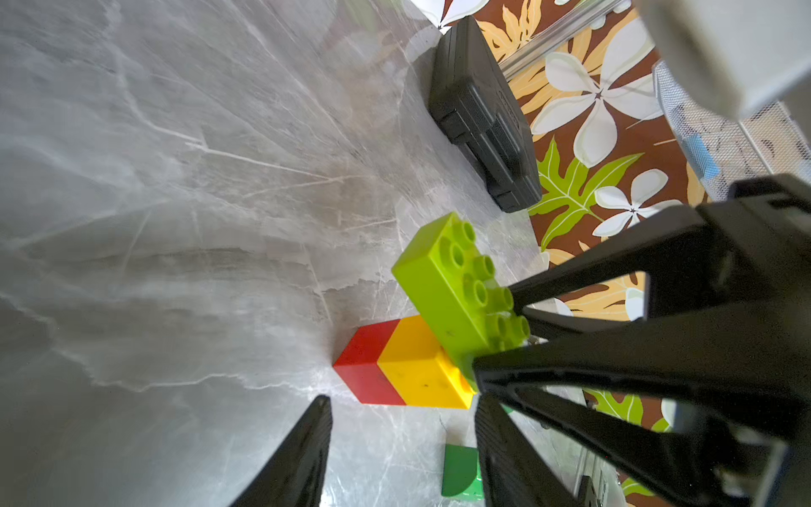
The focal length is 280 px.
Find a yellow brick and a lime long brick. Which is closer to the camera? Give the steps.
Yellow brick: at (429, 382), depth ≈ 13.5 cm
Lime long brick: at (443, 273), depth ≈ 9.7 cm
Compare the depths: 9.7 < 13.5
Closer: lime long brick
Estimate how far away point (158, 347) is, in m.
0.114
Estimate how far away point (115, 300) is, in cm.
10.8
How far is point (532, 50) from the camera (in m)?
0.637
